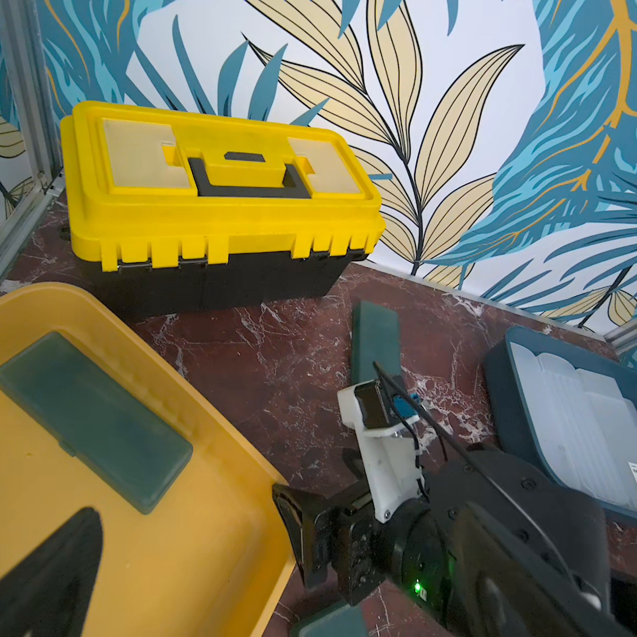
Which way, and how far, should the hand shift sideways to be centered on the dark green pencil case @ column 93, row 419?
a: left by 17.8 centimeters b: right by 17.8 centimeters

a: left by 17.8 centimeters

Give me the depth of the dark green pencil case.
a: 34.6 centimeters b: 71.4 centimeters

a: 34.6 centimeters

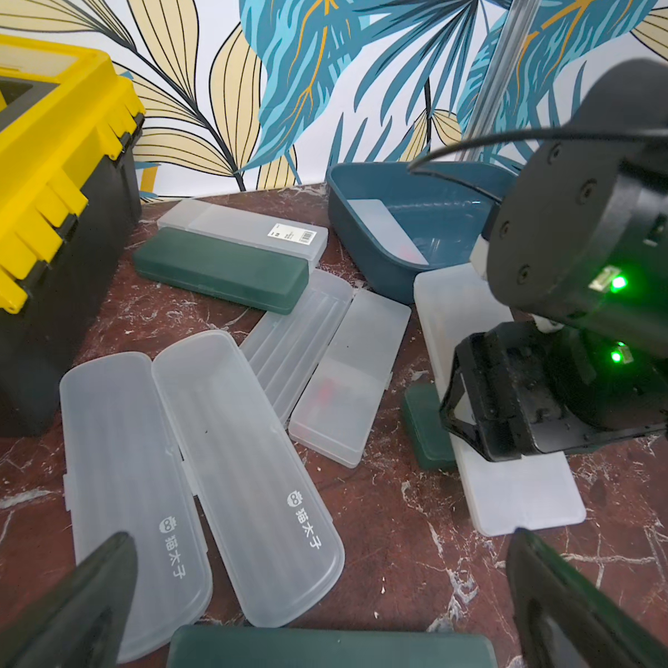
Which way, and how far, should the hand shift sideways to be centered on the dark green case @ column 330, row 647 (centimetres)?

Right by 0.6 centimeters.

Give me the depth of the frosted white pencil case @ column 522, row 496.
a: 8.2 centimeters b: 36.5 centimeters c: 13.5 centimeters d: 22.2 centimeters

d: 22.2 centimeters

